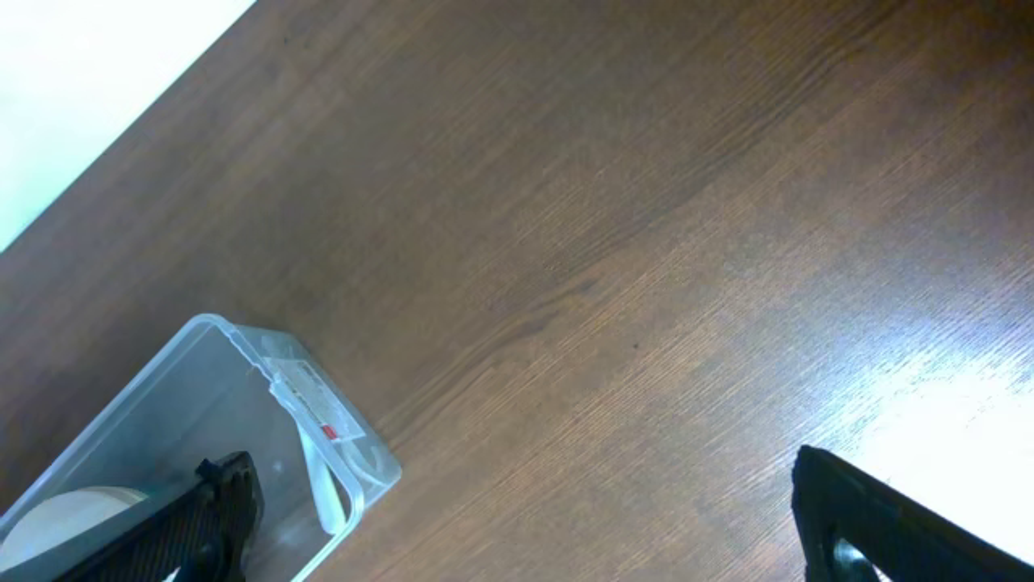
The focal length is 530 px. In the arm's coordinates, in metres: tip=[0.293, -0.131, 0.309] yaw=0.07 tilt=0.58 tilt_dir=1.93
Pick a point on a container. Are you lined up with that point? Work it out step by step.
Container: at (231, 393)
Spot straight below the gripper: (590, 385)
Gap right in the image ≈ -0.315 m
Gap up in the image ≈ -0.013 m
Image right, in the arm's axes = (cos(yaw), sin(yaw)) = (cos(0.07), sin(0.07)) = (0.998, 0.070)
Image up, in the arm's axes = (-sin(yaw), cos(yaw)) = (-0.070, 0.998)
Move = gap right × image right + gap up × image up = -0.315 × (0.998, 0.070) + (-0.013) × (-0.070, 0.998) = (-0.313, -0.035) m
Target = tip + move = (0.293, -0.131) + (-0.313, -0.035) = (-0.020, -0.166) m
Distance to move = √((-0.313)² + (-0.035)²) = 0.315 m
Lined up (within 0.02 m)? 0.315 ≥ 0.02, so no
